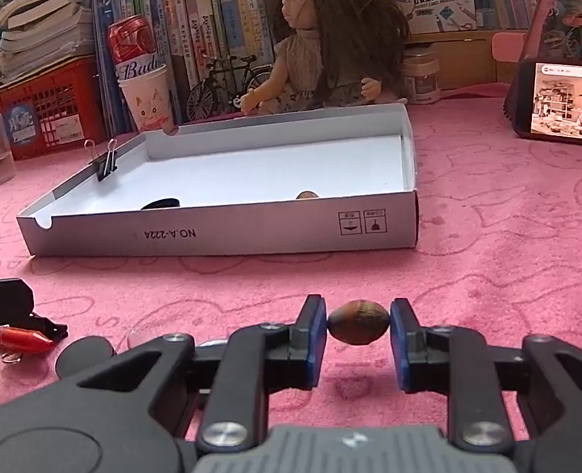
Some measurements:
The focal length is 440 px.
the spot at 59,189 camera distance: 36.4 cm
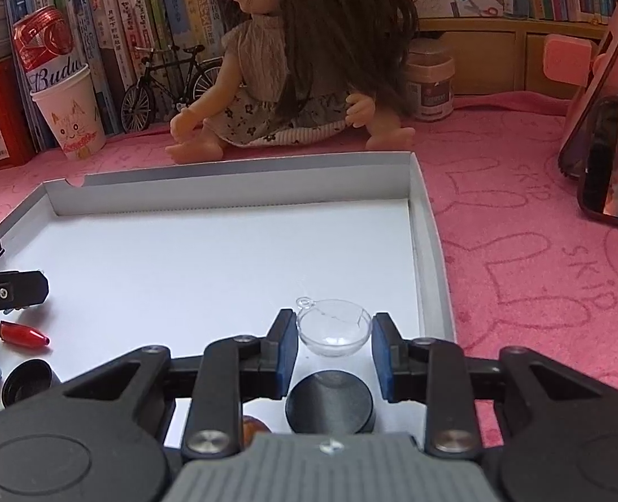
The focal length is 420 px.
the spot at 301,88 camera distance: 33.9 cm
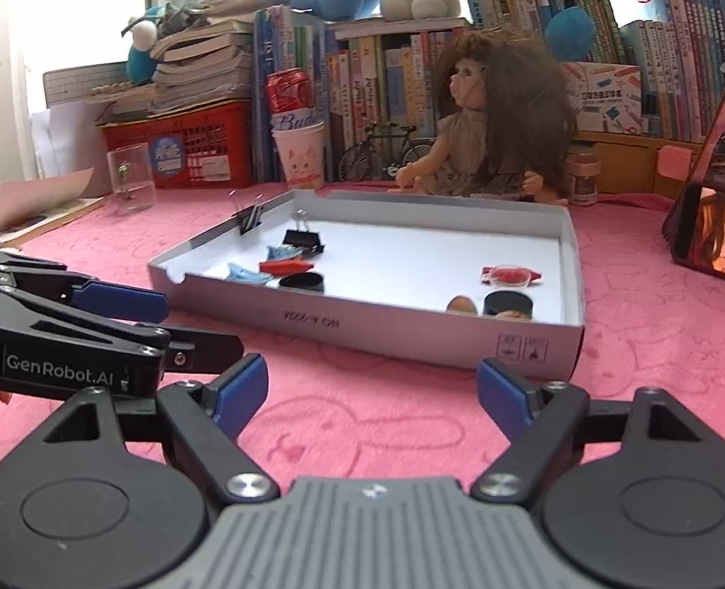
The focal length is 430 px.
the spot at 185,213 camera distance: 57.9 cm
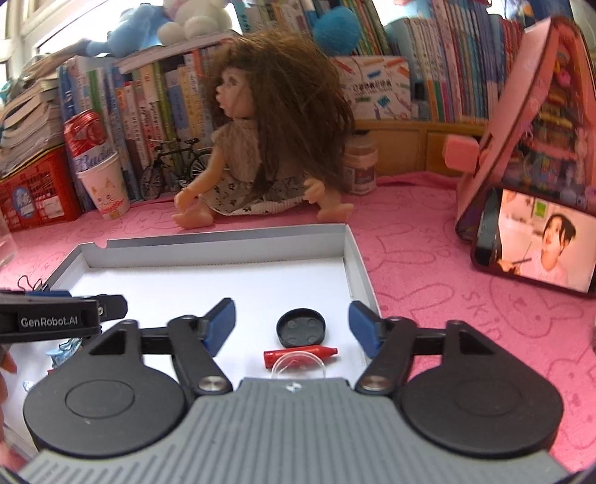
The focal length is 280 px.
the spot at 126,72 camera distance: 34.1 cm
